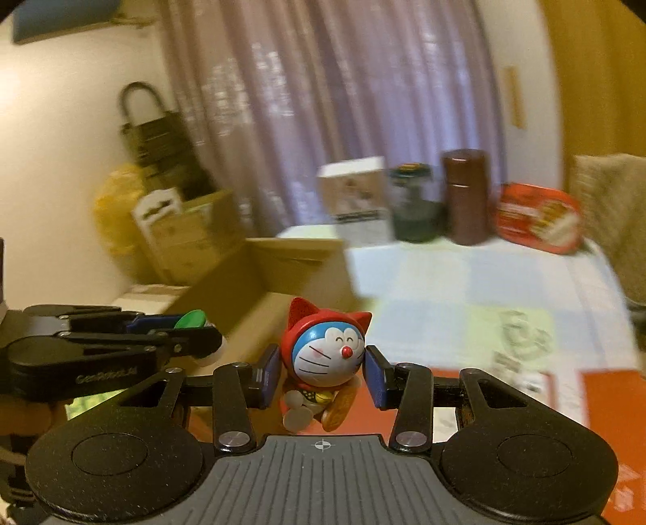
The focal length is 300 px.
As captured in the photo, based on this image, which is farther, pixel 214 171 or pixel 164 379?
pixel 214 171

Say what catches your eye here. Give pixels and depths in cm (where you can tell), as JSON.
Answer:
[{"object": "Doraemon figurine", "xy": [327, 355], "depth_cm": 12.0}, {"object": "box", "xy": [274, 278], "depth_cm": 60.1}, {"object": "red mat", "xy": [606, 404]}, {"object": "cloth-covered table", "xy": [464, 282], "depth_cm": 50.9}]

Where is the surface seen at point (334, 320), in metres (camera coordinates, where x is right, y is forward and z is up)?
(0.005, 0.129, -0.017)

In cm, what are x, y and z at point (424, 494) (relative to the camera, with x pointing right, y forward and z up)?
(1.8, 4.1, -3.8)

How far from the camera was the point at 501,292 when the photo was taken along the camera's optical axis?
459 mm

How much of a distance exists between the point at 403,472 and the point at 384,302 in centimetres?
48.7

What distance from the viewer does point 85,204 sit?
124.8 cm

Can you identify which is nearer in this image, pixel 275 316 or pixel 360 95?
pixel 275 316

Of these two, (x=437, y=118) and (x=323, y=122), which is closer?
(x=437, y=118)

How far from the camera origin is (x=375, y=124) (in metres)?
1.38

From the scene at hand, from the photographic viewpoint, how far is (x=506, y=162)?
3.654ft

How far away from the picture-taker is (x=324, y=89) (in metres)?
1.26

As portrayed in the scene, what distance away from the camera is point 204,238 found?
1233 mm

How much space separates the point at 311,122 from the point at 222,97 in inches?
24.12

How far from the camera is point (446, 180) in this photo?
0.57 meters

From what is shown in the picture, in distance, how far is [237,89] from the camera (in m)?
1.47

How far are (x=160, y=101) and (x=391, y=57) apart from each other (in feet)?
5.05

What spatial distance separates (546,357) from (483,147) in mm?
1275
